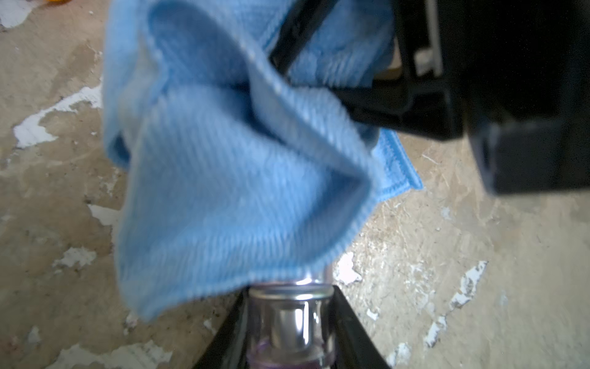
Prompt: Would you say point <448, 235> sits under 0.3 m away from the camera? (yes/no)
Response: Yes

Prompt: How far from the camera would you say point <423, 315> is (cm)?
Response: Around 11.1 cm

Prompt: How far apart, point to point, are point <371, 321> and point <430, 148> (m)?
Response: Around 0.107 m

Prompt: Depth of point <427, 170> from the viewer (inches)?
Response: Around 5.3 in

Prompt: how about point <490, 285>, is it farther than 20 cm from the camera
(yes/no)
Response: No

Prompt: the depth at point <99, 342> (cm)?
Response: Around 8.6 cm

